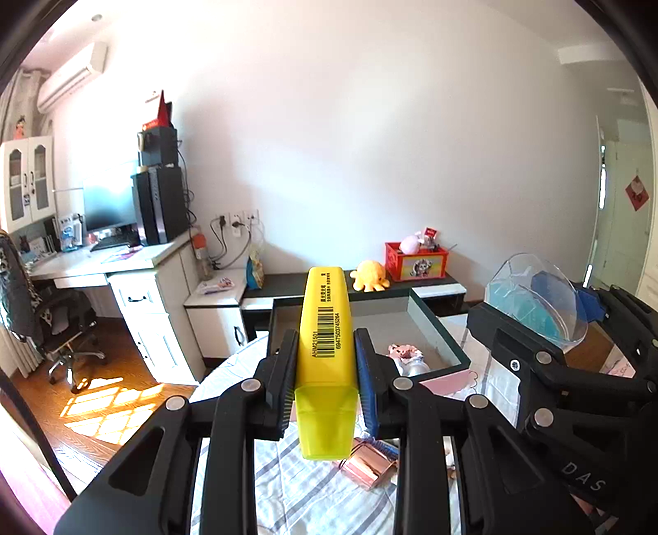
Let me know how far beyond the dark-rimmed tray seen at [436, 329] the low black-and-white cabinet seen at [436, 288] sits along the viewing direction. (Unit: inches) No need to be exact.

About 34 inches

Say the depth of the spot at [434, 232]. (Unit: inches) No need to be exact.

About 57 inches

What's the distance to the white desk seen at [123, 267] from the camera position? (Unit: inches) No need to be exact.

About 33 inches

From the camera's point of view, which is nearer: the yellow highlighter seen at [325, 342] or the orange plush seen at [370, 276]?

The yellow highlighter

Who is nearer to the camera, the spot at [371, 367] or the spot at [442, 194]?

The spot at [371, 367]

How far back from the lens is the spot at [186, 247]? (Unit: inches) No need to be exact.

About 46 inches

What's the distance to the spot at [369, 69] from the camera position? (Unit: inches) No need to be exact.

About 43 inches

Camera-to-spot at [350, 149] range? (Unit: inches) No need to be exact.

About 50 inches

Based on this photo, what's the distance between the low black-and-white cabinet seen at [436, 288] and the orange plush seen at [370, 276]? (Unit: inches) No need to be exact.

About 15 inches

